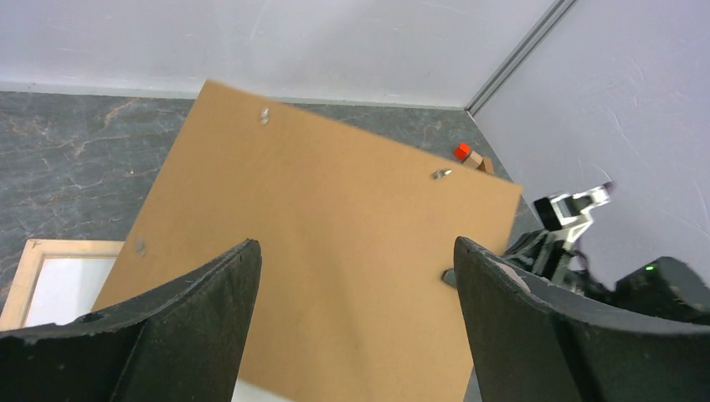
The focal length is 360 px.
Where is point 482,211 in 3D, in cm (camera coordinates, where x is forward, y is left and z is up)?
(41.0, -13.8, -1.1)

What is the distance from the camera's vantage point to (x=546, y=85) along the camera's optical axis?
0.84m

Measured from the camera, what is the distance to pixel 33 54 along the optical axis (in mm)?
510

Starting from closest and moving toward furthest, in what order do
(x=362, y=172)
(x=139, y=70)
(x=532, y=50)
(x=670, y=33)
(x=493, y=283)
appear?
(x=493, y=283), (x=362, y=172), (x=139, y=70), (x=670, y=33), (x=532, y=50)

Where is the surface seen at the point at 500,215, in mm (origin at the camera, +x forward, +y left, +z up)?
(410, -158, -15)

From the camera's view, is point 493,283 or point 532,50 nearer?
point 493,283

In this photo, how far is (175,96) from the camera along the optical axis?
24.31 inches

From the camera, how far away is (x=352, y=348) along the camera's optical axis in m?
0.37

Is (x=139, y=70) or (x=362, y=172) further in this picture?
(x=139, y=70)

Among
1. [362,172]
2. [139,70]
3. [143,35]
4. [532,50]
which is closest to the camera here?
[362,172]

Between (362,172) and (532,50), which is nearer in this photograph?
(362,172)

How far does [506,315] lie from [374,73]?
0.75 meters

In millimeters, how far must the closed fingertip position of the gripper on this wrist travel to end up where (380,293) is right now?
247

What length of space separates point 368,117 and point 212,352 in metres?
0.73

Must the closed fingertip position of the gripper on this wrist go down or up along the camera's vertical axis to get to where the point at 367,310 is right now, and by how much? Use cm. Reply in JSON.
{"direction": "down", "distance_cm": 9.4}

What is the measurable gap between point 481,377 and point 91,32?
65.3 centimetres

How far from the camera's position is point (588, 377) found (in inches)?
2.42

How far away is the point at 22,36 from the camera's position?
488mm

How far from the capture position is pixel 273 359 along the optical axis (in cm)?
36.1

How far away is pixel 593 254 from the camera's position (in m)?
0.78

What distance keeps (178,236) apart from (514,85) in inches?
33.38

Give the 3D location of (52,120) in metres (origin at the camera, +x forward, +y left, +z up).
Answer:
(0.509, 0.438, 0.116)

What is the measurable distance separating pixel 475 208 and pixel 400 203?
85 mm

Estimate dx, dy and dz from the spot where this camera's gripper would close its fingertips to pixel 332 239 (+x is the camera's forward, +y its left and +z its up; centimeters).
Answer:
(24.2, 2.8, -2.1)

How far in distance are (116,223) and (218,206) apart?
0.608 ft

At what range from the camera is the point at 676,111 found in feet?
2.10

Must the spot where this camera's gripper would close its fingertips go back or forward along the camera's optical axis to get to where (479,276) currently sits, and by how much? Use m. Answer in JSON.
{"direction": "back", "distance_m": 0.033}
